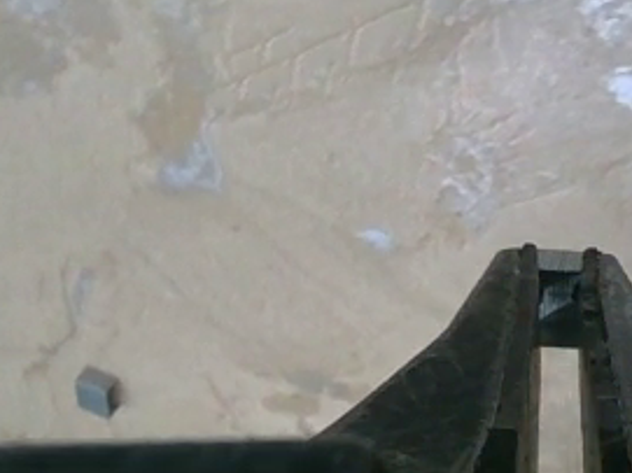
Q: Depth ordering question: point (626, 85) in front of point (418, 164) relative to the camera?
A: yes
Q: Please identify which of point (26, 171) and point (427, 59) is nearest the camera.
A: point (427, 59)
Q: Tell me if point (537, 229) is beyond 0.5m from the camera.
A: no
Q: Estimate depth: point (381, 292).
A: 0.250m
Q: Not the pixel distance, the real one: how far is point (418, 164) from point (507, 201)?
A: 0.021m
